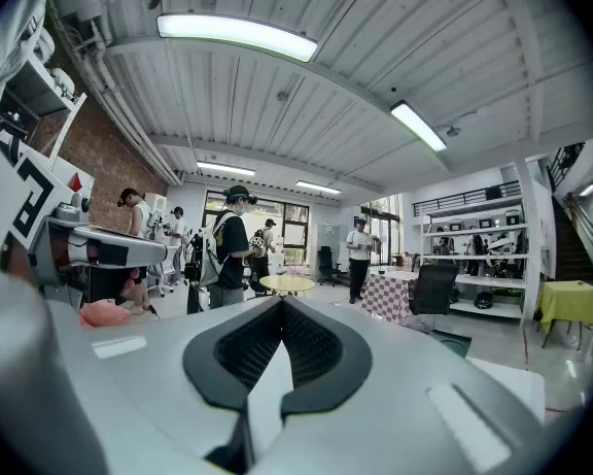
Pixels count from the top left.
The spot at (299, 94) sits 148 cm from the camera.
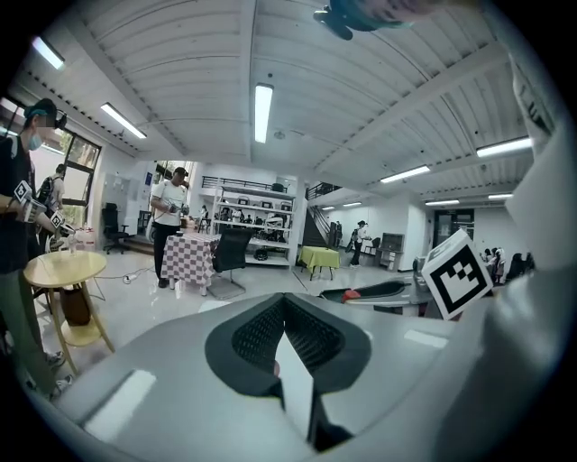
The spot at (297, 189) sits 391 cm from the camera.
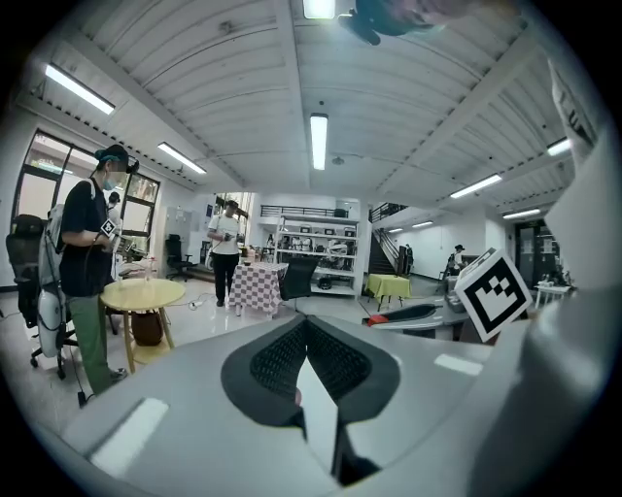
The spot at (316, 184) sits 398 cm from the camera.
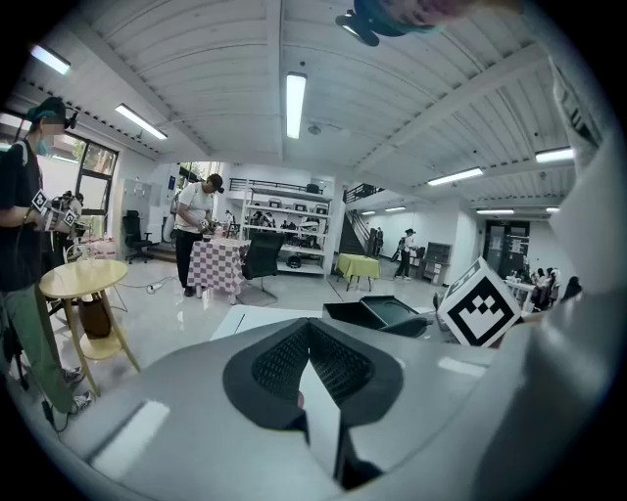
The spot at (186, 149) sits 272 cm from the camera.
